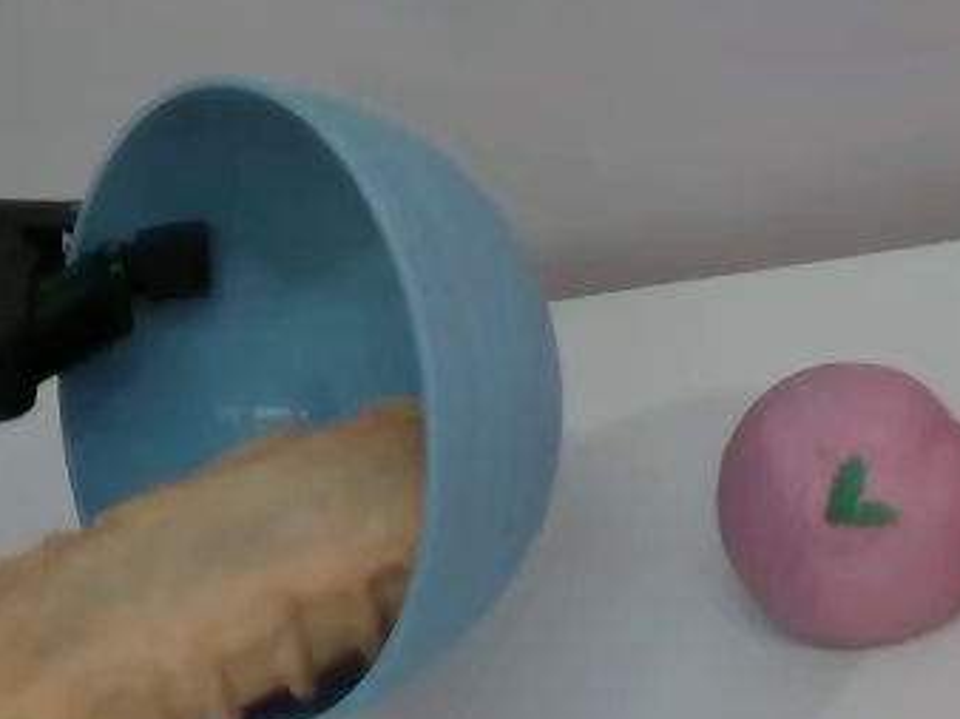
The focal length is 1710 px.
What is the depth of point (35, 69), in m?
0.679
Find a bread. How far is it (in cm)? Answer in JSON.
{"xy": [222, 589], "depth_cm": 35.9}
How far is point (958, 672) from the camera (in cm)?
37.3
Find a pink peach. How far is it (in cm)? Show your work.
Location: (864, 507)
Opposite edges: (759, 606), (950, 415)
Span in pixels = √((950 − 759)² + (606 − 415)²) = 270 px
True span ≈ 6.2 cm
Distance from the camera = focal length × true span / span in pixels = 1710 × 6.2 / 270 = 39.3 cm
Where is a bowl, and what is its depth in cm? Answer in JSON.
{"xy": [373, 279], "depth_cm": 43.6}
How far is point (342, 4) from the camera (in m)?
0.589
